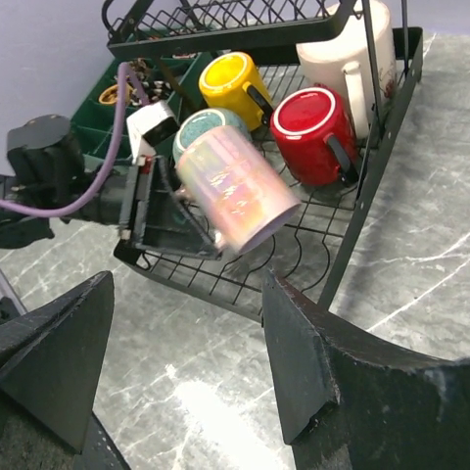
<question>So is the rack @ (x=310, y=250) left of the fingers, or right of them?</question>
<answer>right</answer>
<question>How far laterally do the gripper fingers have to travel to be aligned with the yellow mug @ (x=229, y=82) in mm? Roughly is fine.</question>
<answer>right 43mm</answer>
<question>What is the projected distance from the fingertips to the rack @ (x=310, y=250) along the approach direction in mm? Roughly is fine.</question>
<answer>201mm</answer>
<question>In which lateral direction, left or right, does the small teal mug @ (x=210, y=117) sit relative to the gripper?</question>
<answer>right</answer>
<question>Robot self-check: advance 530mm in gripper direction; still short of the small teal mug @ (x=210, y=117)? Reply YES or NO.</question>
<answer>NO</answer>
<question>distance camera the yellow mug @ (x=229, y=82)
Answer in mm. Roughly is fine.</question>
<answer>519mm</answer>
